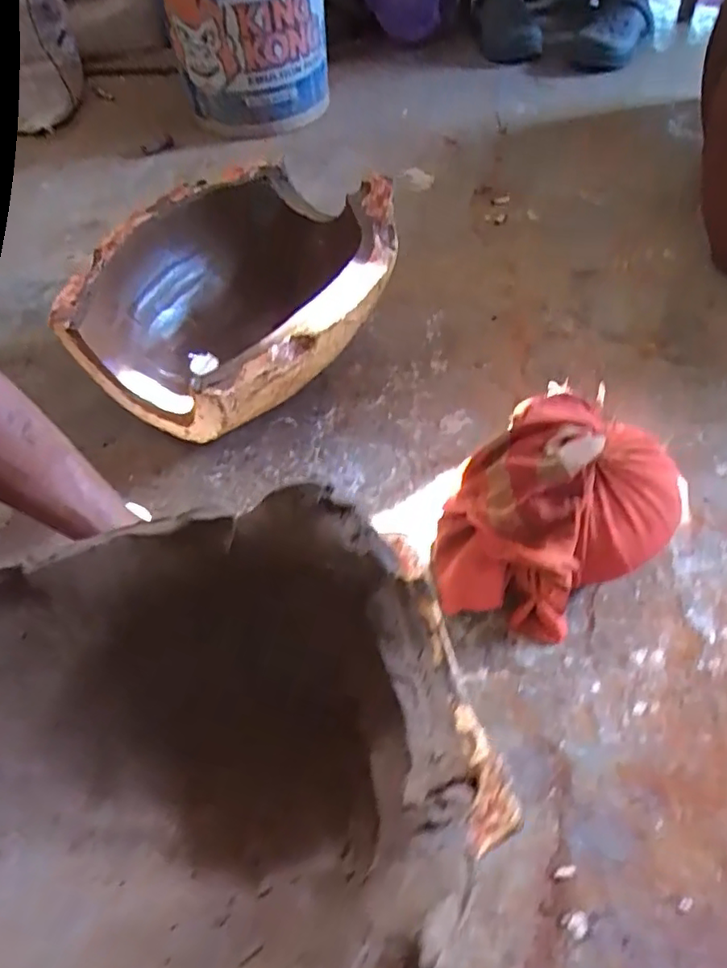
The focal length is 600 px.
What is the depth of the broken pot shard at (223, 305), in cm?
66.8
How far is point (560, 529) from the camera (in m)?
0.455
